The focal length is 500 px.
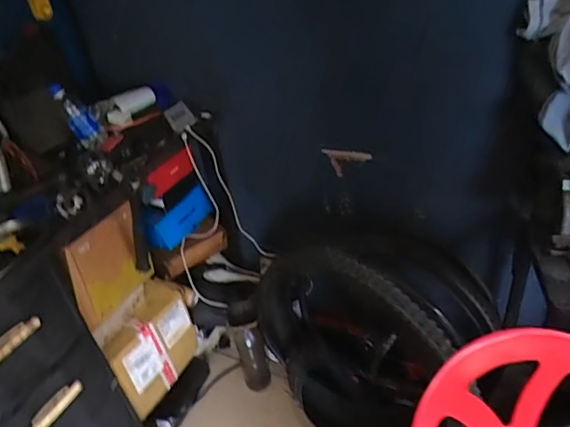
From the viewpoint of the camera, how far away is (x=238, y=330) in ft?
5.017

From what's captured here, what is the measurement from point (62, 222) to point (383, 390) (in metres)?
1.110

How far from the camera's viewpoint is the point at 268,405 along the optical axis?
1627mm

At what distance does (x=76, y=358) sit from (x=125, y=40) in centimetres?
92.0

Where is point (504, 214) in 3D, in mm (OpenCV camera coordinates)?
(528, 3, 1204)

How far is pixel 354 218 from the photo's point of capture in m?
1.510

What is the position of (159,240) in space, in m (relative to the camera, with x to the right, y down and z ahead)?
(-0.374, 0.081, 1.489)

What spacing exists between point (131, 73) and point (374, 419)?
1.307m

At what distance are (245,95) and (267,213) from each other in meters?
0.454

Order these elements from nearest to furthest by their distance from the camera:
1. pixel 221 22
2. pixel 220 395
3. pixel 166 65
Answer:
pixel 221 22, pixel 166 65, pixel 220 395

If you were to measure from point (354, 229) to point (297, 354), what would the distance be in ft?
1.389

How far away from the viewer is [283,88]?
1.179 m

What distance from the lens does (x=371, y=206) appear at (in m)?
1.454

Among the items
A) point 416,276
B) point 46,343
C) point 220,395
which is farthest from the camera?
point 220,395

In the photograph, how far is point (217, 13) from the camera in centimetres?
116.2

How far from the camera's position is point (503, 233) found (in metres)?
1.246

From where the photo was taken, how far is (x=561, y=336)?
2.606 ft

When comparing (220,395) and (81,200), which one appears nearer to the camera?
(81,200)

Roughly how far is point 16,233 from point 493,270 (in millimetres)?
1148

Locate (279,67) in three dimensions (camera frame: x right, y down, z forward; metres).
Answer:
(-0.012, -0.323, 1.105)

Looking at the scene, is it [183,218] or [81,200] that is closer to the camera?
[81,200]

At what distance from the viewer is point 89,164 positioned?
117.3 centimetres

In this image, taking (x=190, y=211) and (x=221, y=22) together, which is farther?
(x=190, y=211)
